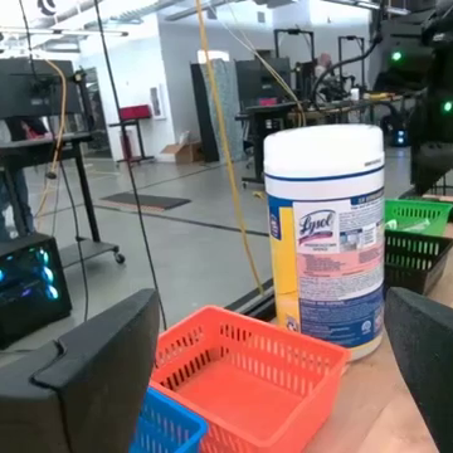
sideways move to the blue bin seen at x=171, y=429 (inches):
left: 2
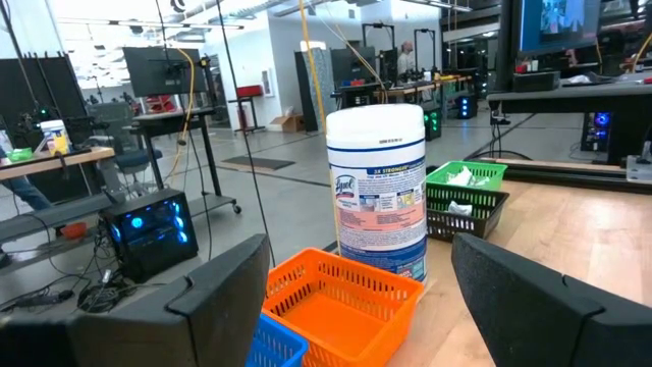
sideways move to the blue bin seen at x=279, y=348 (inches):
left: 2
